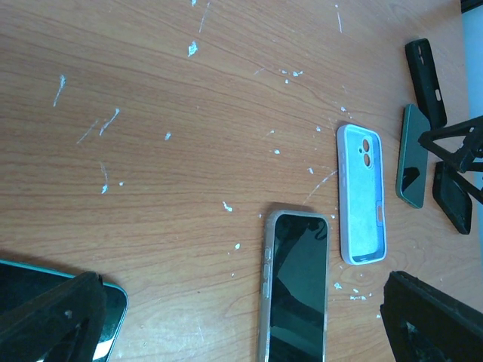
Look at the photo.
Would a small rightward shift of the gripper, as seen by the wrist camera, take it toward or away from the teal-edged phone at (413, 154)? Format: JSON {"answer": "toward"}
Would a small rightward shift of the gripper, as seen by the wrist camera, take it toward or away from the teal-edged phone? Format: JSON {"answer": "toward"}
